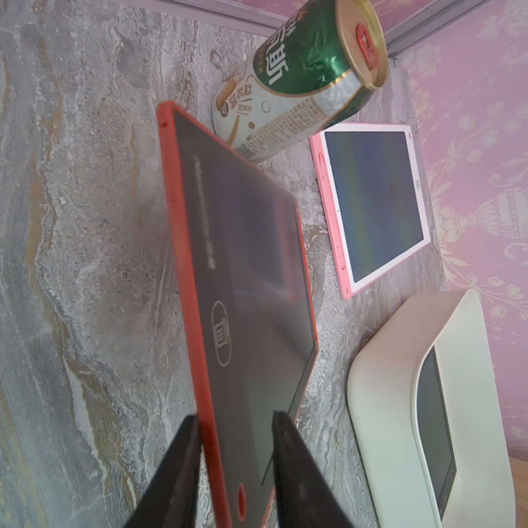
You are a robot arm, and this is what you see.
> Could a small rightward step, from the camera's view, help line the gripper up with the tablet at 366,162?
Yes.
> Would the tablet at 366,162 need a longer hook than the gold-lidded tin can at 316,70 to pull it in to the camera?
Yes.
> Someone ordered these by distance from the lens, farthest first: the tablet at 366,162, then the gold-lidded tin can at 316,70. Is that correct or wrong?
Correct.
